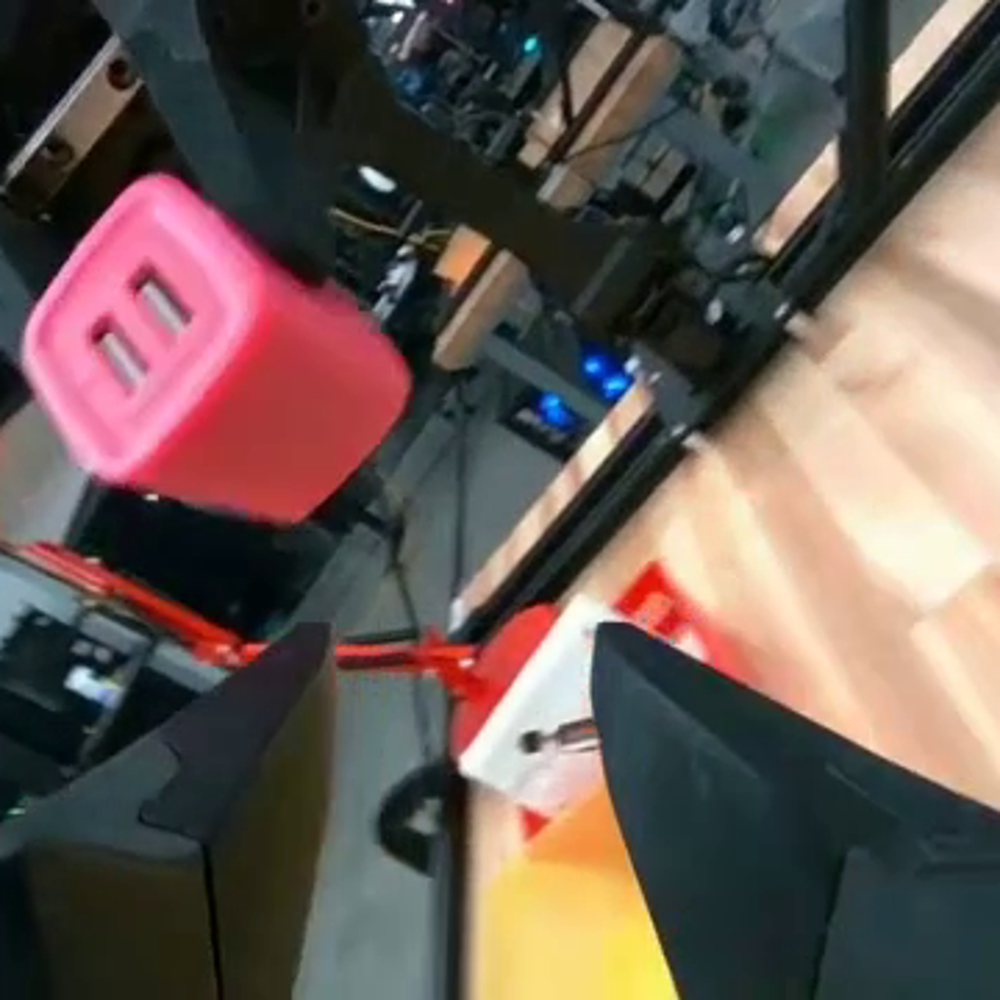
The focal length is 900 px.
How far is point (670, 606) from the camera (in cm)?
52.8
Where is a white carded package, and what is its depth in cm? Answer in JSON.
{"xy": [543, 776], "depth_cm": 48.7}
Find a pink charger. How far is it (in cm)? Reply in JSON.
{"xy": [218, 373], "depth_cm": 10.5}
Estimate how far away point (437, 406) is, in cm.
522.7
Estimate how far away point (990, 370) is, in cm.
44.5
